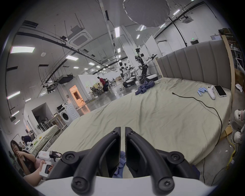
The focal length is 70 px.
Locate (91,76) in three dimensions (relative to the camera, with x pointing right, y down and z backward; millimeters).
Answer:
(-3750, -2618, -7884)

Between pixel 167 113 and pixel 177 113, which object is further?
pixel 167 113

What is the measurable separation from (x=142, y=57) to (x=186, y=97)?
2.419 m

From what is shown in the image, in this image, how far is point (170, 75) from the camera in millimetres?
900

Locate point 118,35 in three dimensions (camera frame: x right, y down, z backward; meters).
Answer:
(-0.296, -4.280, -3.732)

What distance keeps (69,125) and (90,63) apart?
8.133 metres

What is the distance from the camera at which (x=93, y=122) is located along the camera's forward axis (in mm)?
744

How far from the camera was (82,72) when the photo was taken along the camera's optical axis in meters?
7.653

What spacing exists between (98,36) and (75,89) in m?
6.096

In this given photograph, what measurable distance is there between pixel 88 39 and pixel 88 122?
3.979m

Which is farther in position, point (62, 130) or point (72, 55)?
point (72, 55)

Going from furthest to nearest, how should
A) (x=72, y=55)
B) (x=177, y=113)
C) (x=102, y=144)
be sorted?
(x=72, y=55) > (x=177, y=113) > (x=102, y=144)

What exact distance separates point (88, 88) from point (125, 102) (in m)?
7.783

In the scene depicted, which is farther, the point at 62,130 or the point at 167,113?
the point at 62,130

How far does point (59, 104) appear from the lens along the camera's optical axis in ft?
18.846

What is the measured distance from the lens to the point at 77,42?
7.846ft

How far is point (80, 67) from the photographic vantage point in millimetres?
7237

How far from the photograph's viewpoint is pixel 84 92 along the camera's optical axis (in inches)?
282.93

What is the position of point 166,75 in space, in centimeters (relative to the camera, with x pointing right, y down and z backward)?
(71.5, -37.1, -100.8)

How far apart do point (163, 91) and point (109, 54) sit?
29.462 feet

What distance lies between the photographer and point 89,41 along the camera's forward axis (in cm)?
496.6

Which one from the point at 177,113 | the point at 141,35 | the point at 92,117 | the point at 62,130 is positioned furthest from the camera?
the point at 141,35

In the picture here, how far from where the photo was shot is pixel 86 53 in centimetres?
616.3
